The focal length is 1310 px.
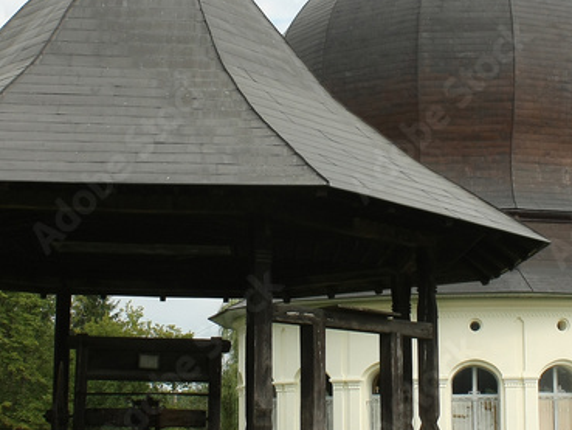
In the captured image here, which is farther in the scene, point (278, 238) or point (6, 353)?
point (6, 353)

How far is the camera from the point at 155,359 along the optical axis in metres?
13.1

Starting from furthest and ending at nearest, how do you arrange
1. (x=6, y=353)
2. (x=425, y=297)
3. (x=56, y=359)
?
(x=6, y=353) > (x=56, y=359) > (x=425, y=297)

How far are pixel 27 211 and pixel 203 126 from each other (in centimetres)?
196

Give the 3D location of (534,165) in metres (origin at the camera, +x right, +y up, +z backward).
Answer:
(5.47, 1.10, -28.96)

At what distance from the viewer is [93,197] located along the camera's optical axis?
9.55 meters

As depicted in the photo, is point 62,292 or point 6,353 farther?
point 6,353

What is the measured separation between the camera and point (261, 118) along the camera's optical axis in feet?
33.0

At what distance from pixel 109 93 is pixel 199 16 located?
1330mm

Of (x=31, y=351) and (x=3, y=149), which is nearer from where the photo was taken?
(x=3, y=149)

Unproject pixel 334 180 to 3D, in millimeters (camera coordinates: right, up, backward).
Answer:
(341, 245, -9314)

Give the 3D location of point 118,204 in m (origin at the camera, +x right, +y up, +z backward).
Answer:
(-1.25, 0.08, -9.76)

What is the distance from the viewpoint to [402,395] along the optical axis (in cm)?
1128

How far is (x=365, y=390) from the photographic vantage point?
92.9 feet

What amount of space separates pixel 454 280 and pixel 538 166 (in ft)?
51.7

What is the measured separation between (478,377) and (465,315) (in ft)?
4.65

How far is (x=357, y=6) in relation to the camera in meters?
30.7

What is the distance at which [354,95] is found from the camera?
30038 mm

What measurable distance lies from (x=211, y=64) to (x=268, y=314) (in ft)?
7.34

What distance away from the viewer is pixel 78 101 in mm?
10230

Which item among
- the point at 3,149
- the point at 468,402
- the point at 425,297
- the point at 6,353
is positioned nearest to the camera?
the point at 3,149

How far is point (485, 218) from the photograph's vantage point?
10.9 meters

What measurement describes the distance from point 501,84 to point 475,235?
59.8ft
